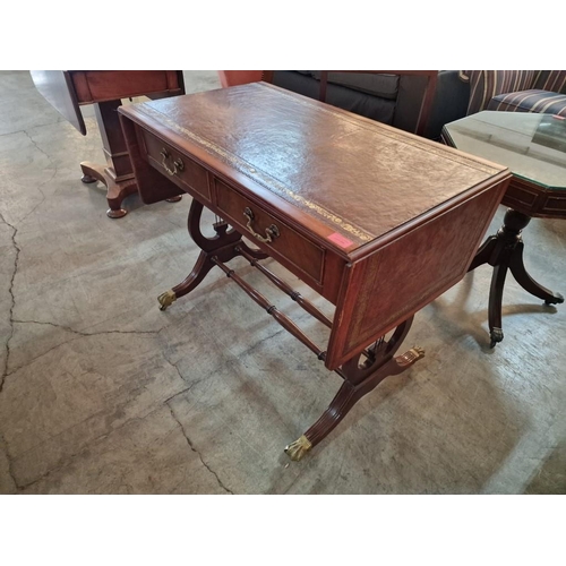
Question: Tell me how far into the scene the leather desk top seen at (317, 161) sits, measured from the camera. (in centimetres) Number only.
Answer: 124.2

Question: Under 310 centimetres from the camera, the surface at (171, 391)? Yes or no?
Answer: Yes

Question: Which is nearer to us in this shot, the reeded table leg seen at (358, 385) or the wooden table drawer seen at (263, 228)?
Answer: wooden table drawer

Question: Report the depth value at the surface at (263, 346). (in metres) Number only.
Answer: 1.801

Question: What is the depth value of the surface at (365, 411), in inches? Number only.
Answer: 63.6

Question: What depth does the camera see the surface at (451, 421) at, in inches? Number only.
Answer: 62.5

